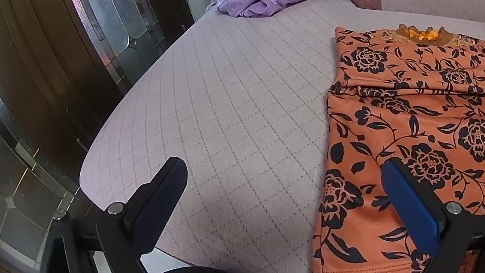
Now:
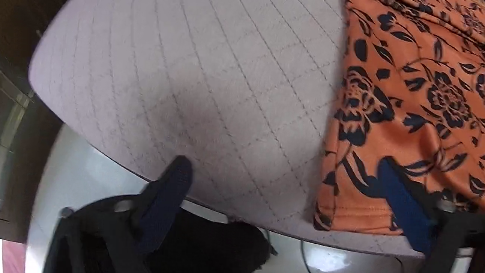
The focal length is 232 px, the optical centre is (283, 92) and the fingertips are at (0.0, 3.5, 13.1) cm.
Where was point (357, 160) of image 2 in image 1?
[336, 239]
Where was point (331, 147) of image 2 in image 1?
[316, 232]
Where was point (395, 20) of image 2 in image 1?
[370, 112]
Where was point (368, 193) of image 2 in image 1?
[350, 260]
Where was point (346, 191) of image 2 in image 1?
[329, 261]
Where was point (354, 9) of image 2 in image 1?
[333, 114]
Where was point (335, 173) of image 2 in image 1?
[321, 249]
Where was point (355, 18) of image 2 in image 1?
[333, 123]
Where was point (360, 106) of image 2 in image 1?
[335, 199]
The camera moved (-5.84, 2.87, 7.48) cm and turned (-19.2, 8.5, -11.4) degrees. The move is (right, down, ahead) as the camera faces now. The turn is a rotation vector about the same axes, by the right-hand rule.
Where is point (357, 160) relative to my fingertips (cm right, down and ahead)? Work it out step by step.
Same point in image 1: (336, 239)
Lens distortion: noticeable, but triangulation still works here
Without the rotation = (336, 239) rotated by (19.2, -8.5, 11.4) degrees = (278, 148)
Parallax in x = 278 - 357 = -79 px
Pixels from centre = 278 - 283 = -5 px
Depth = (focal length * move right - pixels from centre * move ahead) / parallax = (232 * (-5.84) - (-5) * 7.48) / (-79) = (-1354.88 - (-37.4)) / (-79) = -1317.48 / (-79) = 16.7 cm
Right of the camera ~ 5.7 cm
Down from the camera ~ 5.3 cm
Offset = (right, down, depth) - fingertips = (5.7, 5.3, 16.7) - (0.0, 3.5, 13.1) = (5.7, 1.8, 3.6) cm
Between the fingers? no
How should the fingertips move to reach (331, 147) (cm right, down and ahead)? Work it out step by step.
Same point in image 1: (316, 232)
Lens distortion: noticeable, but triangulation still works here
Without the rotation = (316, 232) rotated by (19.2, -8.5, 11.4) degrees = (262, 141)
Parallax in x = 262 - 331 = -69 px
Pixels from centre = 262 - 283 = -21 px
Depth = (focal length * move right - pixels from centre * move ahead) / parallax = (232 * (-5.84) - (-21) * 7.48) / (-69) = (-1354.88 - (-157.08)) / (-69) = -1197.8 / (-69) = 17.4 cm
Right of the camera ~ 3.7 cm
Down from the camera ~ 4.3 cm
Offset = (right, down, depth) - fingertips = (3.7, 4.3, 17.4) - (0.0, 3.5, 13.1) = (3.7, 0.8, 4.3) cm
Between the fingers? no
